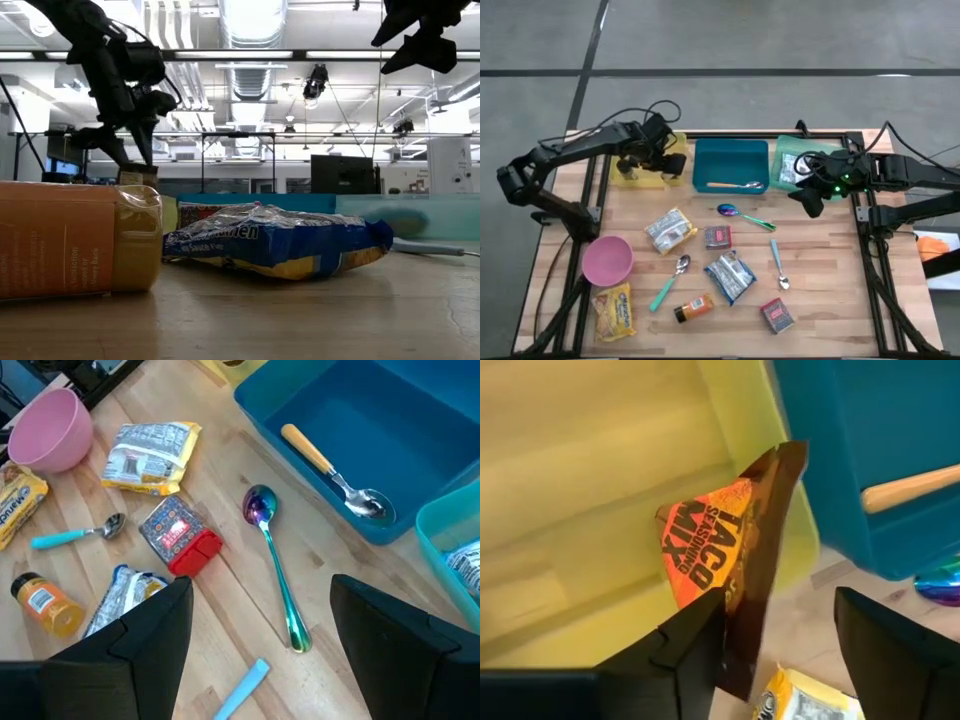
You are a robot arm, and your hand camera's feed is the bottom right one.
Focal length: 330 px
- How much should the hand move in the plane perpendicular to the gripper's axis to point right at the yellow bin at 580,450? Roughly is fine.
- Translate 11 cm to the left and 4 cm up.
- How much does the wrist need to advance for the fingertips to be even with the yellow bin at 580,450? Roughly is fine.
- Still 9 cm.
